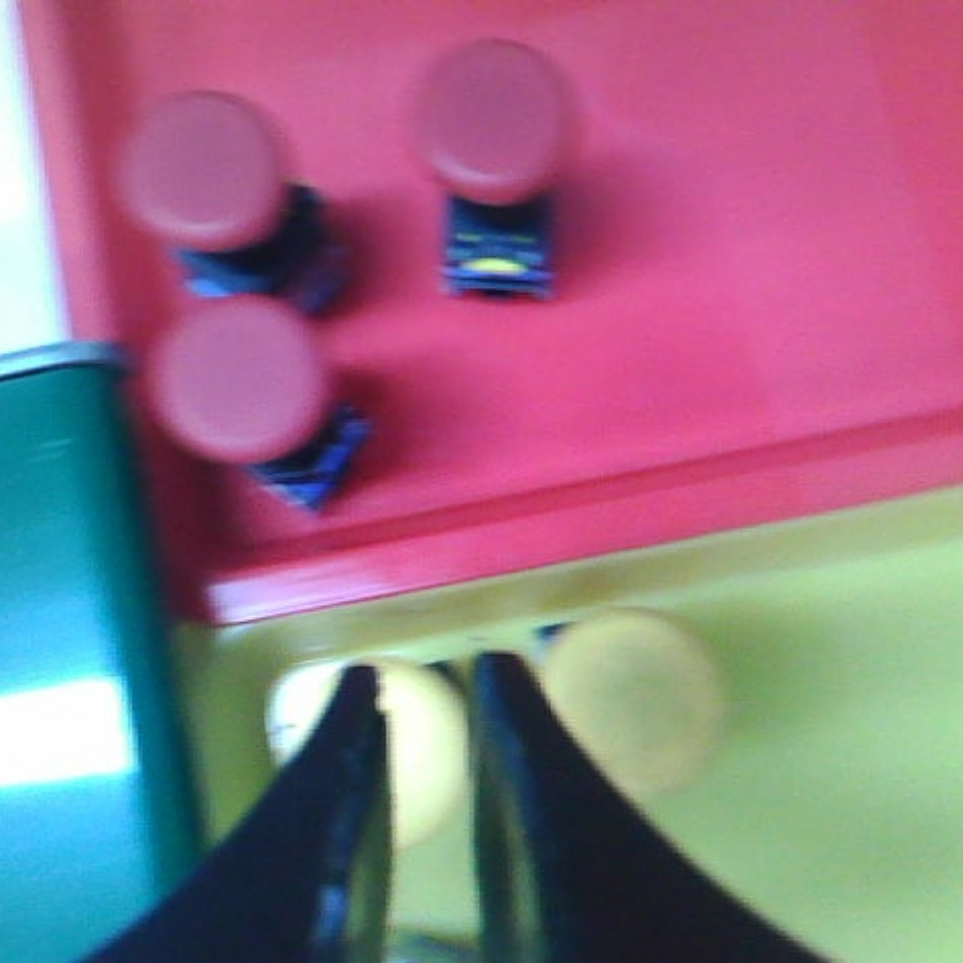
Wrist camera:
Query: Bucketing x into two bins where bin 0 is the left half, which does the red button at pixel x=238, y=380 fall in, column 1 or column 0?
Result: column 0
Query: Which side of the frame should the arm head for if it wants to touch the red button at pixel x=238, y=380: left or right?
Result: left
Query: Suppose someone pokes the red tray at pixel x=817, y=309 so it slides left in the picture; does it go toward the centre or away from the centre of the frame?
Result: toward the centre
